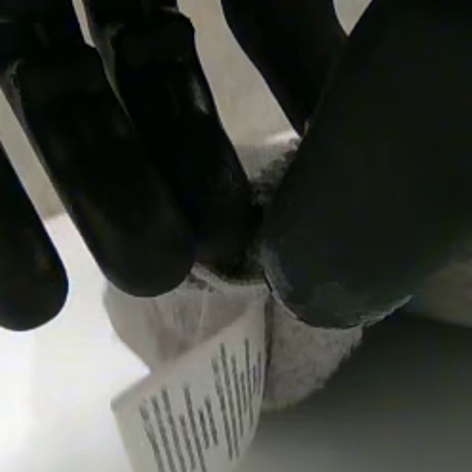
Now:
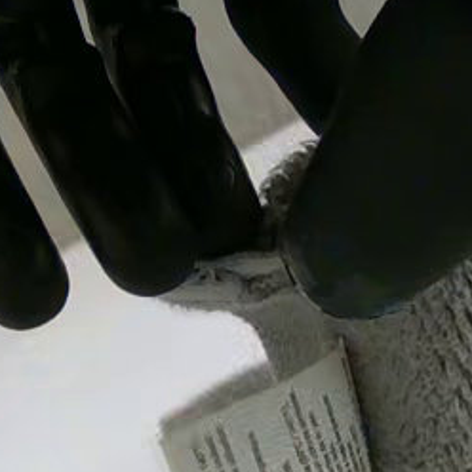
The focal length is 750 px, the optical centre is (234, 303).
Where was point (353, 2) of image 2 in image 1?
out of view
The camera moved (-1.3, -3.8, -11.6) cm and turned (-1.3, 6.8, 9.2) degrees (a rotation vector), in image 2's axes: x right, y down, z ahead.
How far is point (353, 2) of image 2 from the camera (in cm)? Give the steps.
In image 1: out of view, so can't triangulate
Estimated depth ≈ 77.9 cm
